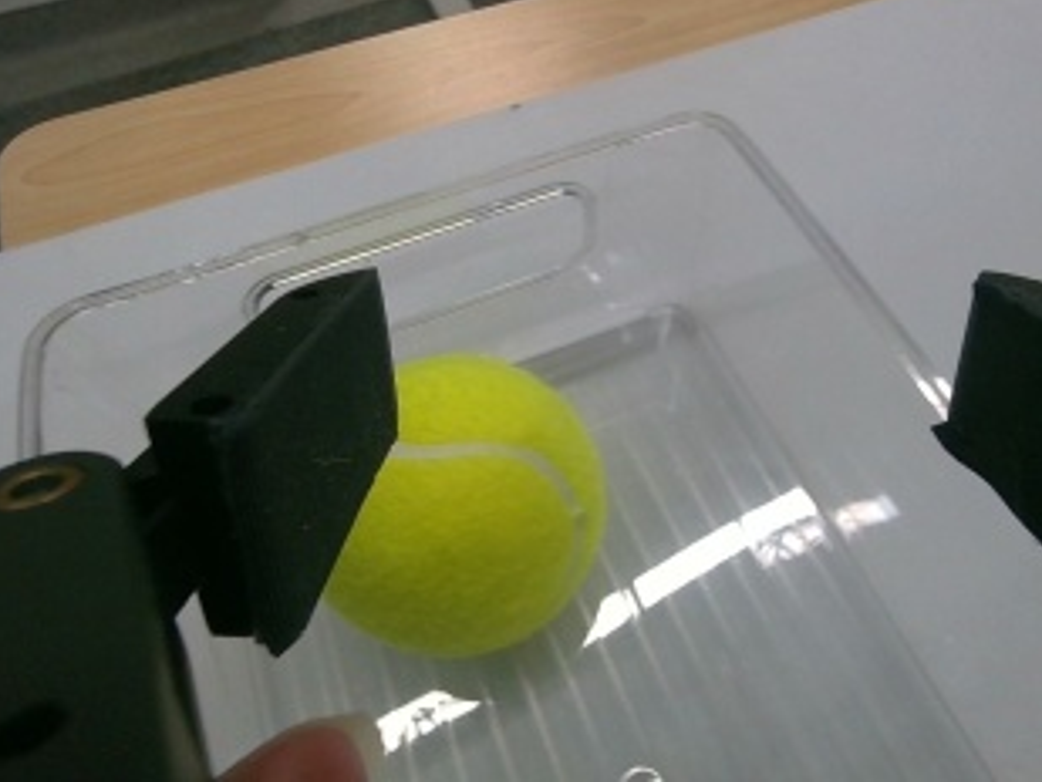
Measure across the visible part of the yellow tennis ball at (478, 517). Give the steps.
Physical size ≈ 6.3 cm
Endpoints: (435, 655), (525, 373)
Apparent size = √((525 − 435)² + (655 − 373)²) = 296 px
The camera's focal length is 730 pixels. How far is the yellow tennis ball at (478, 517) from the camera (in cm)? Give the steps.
Depth = focal length × physical size / apparent size = 730 × 6.3 / 296 = 15.5 cm
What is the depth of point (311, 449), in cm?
8.1
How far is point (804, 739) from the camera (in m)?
0.174
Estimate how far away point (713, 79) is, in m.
0.306
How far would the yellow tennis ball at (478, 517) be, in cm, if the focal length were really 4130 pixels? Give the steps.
Depth = focal length × physical size / apparent size = 4130 × 6.3 / 296 = 87.9 cm
